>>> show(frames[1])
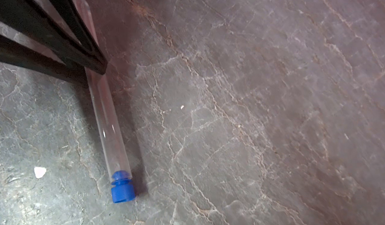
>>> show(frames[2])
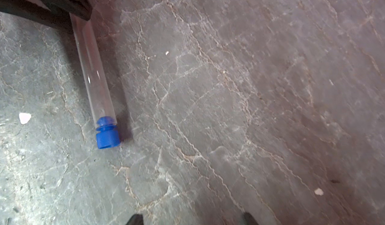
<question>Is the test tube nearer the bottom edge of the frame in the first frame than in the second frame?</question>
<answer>Yes.</answer>
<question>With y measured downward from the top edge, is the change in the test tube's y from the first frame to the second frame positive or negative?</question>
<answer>Negative.</answer>
